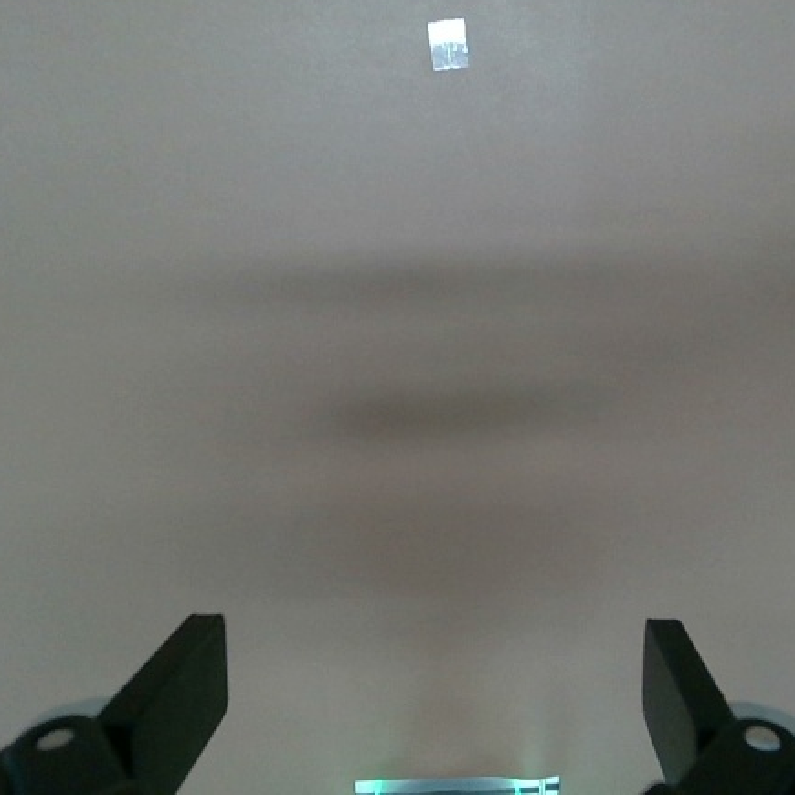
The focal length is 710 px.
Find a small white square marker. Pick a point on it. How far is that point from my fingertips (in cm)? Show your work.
Where the fingertips would meet: at (438, 632), depth: about 16.4 cm
Small white square marker: at (450, 46), depth: about 47.1 cm
Ahead = object depth - fingertip depth = 47.1 - 16.4 = 30.7 cm
Right of the fingertips: about -1.1 cm
Down from the fingertips: about -27.4 cm
Distance = sqrt(ahead^2 + right^2 + down^2) = sqrt(30.7^2 + (-1.1)^2 + (-27.4)^2) = 41.2 cm
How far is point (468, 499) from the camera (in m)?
0.59
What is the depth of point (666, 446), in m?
0.58
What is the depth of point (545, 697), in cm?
65.9
